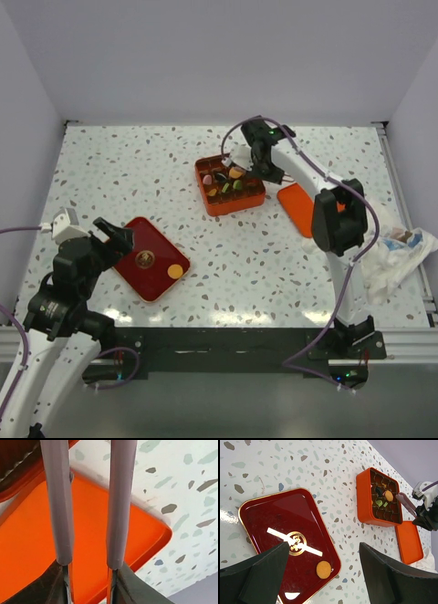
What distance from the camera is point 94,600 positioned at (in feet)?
1.196

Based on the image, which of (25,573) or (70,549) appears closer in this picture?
(70,549)

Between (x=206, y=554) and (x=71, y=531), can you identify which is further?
(x=206, y=554)

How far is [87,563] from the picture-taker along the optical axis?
11.99 inches

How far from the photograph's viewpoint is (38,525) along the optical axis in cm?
23.1

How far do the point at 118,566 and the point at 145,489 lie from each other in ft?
0.500

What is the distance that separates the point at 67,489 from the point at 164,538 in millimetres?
250

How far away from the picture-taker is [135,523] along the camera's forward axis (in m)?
0.287

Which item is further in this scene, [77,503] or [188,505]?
[188,505]

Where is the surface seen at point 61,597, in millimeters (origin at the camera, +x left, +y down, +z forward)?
(16, 25, 95)

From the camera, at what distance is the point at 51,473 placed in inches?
3.32

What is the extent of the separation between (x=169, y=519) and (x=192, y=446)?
93 mm

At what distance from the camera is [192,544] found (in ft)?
1.259

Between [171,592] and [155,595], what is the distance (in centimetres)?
43.2

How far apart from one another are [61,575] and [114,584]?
0.067 ft

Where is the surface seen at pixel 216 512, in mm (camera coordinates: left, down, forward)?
(-126, -11, 344)

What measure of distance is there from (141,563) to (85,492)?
0.484 feet

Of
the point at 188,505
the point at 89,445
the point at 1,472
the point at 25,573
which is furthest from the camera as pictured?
the point at 188,505

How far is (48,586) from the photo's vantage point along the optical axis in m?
0.093

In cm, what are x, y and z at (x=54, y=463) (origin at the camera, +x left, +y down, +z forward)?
(1.6, -1.7, 8.2)

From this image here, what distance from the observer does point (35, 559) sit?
263mm

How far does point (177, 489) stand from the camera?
277 mm

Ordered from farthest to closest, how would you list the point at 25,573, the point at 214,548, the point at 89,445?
1. the point at 214,548
2. the point at 25,573
3. the point at 89,445
